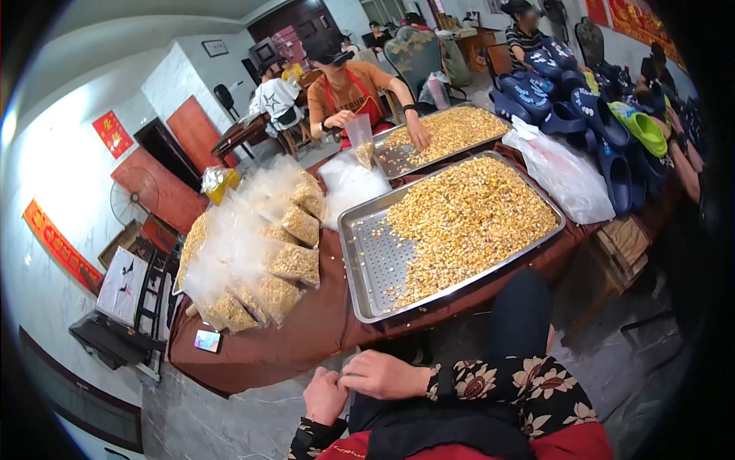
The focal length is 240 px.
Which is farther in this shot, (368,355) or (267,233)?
(267,233)

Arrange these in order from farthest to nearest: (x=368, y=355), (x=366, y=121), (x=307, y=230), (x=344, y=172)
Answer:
(x=344, y=172) > (x=366, y=121) > (x=307, y=230) > (x=368, y=355)

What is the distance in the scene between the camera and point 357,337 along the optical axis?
0.51m

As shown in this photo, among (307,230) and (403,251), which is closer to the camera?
(403,251)

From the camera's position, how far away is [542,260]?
44.0cm

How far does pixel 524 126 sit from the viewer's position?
0.70m

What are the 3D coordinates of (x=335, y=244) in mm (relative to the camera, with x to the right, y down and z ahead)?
(-72, 81, 747)

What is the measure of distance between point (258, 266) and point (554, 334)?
112.7cm

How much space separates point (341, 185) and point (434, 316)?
639 mm

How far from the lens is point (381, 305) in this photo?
1.806 feet

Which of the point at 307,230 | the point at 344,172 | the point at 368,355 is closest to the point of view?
the point at 368,355

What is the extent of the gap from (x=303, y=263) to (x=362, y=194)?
33.4 cm

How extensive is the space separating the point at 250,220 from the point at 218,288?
27.1 cm

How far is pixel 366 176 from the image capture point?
36.50 inches

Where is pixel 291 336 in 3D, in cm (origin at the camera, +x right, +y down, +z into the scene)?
(-18.5, 32.6, 58.0)

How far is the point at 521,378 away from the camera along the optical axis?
226 mm

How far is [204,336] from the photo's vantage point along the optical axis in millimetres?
678

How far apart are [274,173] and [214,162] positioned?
15.688 ft

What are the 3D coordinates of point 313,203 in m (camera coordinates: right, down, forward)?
(-0.156, -0.055, 0.825)

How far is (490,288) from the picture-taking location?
0.44m

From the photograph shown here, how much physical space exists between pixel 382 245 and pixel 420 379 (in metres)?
0.42

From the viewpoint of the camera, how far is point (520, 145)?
661mm

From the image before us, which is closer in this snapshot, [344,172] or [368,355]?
[368,355]
